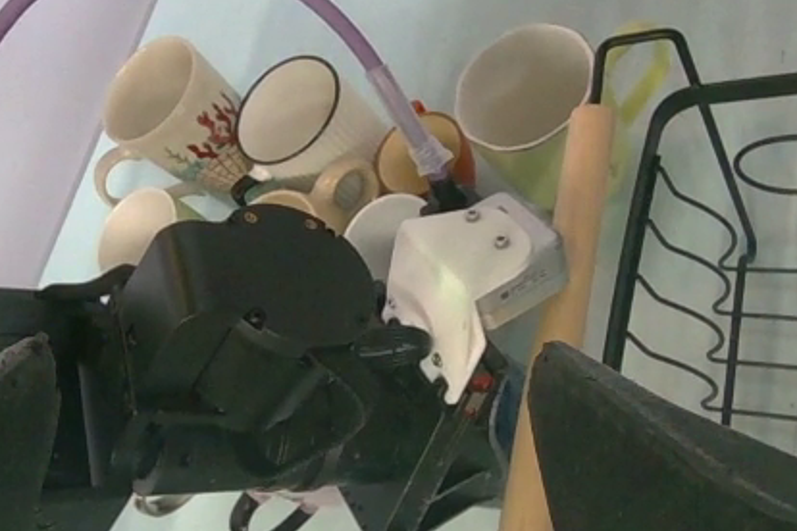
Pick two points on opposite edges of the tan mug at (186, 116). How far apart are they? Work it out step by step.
Physical size ≈ 10.3 cm
Endpoints: (103, 124), (237, 112)
Size in the image = √((237 − 103)² + (124 − 112)²) = 135 px
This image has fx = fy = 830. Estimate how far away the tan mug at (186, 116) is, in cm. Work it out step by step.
Depth = focal length × physical size ÷ size in the image = 830 × 10.3 ÷ 135 = 63.3 cm
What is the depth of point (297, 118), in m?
0.599
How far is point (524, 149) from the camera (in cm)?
45.2
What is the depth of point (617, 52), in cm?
35.8
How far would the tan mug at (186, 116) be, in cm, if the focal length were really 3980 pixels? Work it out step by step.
Depth = focal length × physical size ÷ size in the image = 3980 × 10.3 ÷ 135 = 303.7 cm
